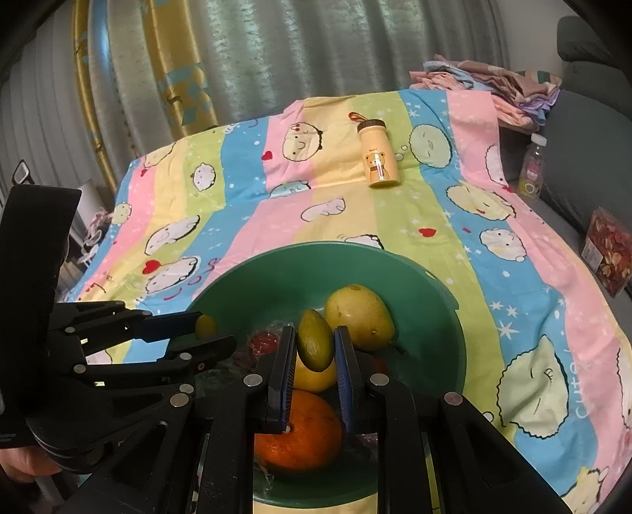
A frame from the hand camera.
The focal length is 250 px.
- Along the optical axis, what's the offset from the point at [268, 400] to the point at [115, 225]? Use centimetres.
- In this image, the point at [115, 225] is behind the point at [268, 400] by roughly 51.5 centimeters.
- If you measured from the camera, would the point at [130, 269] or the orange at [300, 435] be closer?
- The nearer to the camera, of the point at [130, 269] and the orange at [300, 435], is the orange at [300, 435].
